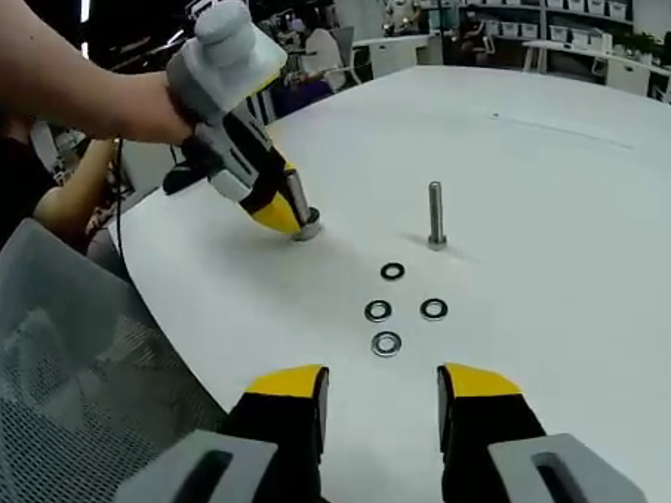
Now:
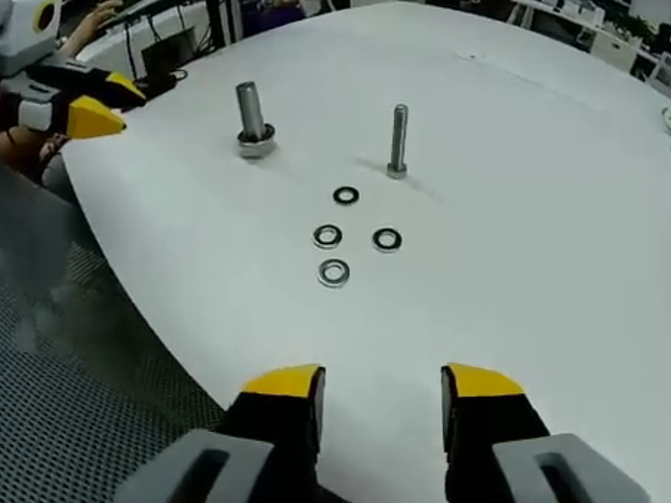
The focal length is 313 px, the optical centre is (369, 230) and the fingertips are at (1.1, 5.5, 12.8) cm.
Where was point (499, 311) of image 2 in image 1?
[544, 362]
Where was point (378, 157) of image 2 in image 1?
[419, 231]
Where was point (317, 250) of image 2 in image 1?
[370, 324]
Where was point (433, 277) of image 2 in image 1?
[480, 339]
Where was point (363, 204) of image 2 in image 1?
[409, 278]
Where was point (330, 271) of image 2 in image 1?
[382, 343]
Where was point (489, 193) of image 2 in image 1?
[527, 251]
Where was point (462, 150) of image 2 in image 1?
[497, 213]
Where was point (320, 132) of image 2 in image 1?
[362, 211]
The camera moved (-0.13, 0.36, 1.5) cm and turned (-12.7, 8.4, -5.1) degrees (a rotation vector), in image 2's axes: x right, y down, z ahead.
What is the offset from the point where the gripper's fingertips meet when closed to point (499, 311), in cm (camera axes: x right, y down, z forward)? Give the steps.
Match in image 1: (544, 362)
Lens distortion: too large to triangulate
Estimated depth ~ 17.3 cm
Right of the camera ~ 7.9 cm
Down from the camera ~ 4.9 cm
Offset = (right, down, depth) - fingertips = (7.9, 4.9, 17.3) - (1.1, 5.5, 12.8) = (6.8, -0.6, 4.5) cm
Between the fingers? no
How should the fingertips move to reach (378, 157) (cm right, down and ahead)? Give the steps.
Match in image 1: (419, 231)
Lens distortion: small
Corrected for the turn = (419, 231) rotated by (12.7, -8.4, 5.1) degrees = (376, 163)
Shift in y = 163 - 157 = 6 px, too small to triangulate
Estimated depth ~ 26.7 cm
Right of the camera = (x - centre x) * depth / focal length = (378 - 369) * 26.7 / 313 = 0.8 cm
Down from the camera = (y - centre y) * depth / focal length = (157 - 230) * 26.7 / 313 = -6.2 cm
Offset = (right, down, depth) - fingertips = (0.8, -6.2, 26.7) - (1.1, 5.5, 12.8) = (-0.3, -11.7, 13.9) cm
Between the fingers? no
